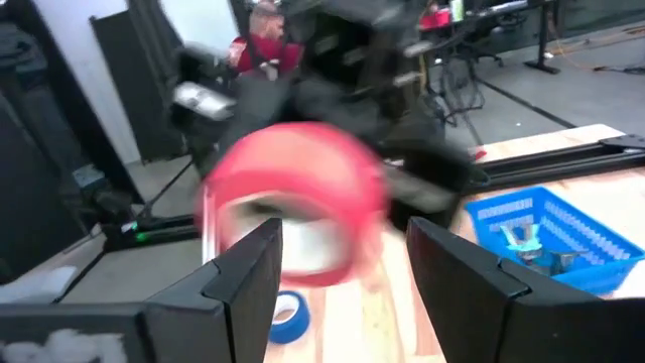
Along the tool axis, the red tape roll at pixel 298,165 sits beyond the tool tip by 1.1 cm.
The fingertips would draw level with the blue bin at pixel 569,233 after a forward move of 24.6 cm.
With respect to the fingers, the blue tape roll at pixel 289,327 is located on the left.
Aligning the fingers with the red tape roll at pixel 298,165, as seen in the wrist camera, takes a vertical move of 2.1 cm up.
Relative to the jaws, the side-to-side position of the red tape roll at pixel 298,165 is 1.8 cm left.
